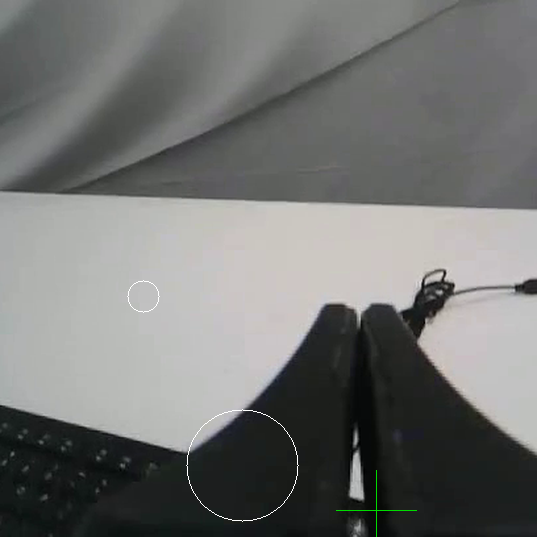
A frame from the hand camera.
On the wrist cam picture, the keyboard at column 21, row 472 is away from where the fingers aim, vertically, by 219mm down.
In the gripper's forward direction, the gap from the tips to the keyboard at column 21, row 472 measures 219mm.
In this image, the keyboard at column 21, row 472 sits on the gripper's left.
